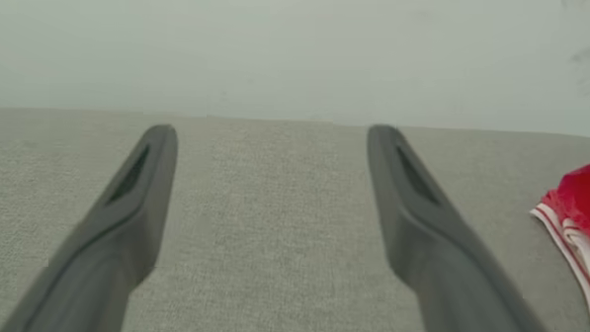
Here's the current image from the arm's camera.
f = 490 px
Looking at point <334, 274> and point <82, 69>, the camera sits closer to point <334, 274>.
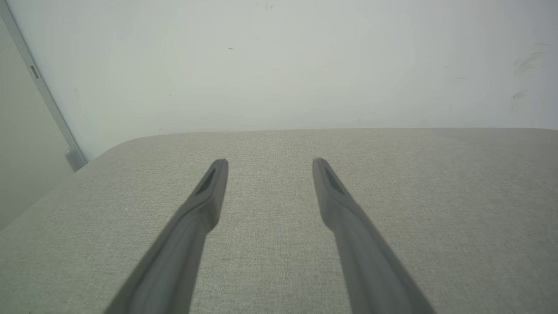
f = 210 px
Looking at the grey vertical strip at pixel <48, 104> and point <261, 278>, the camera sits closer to point <261, 278>.
